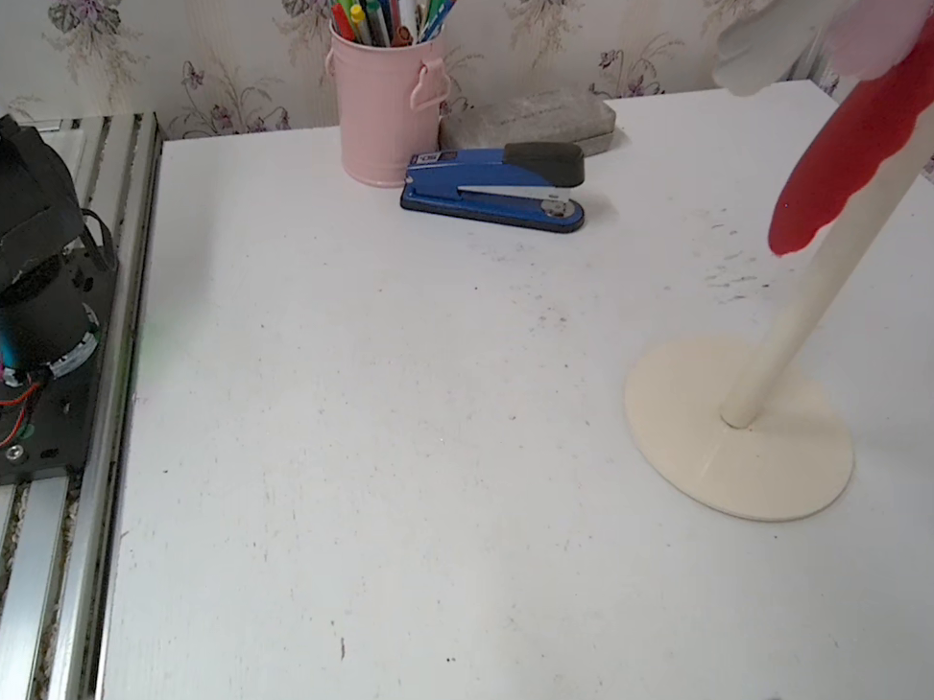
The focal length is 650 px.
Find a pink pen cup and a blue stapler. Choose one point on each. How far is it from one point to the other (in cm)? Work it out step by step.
Pink pen cup: at (388, 82), depth ≈ 51.6 cm
Blue stapler: at (451, 178), depth ≈ 54.0 cm
Gap in the image plane ≈ 8.3 cm
Depth gap = 54.0 - 51.6 = 2.4 cm
Straight-line distance = √(gap in the image plane² + depth gap²) = √(8.3² + 2.4²) = 8.6 cm
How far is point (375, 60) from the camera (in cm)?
50.3
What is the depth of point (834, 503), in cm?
38.4
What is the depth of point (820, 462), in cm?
40.0
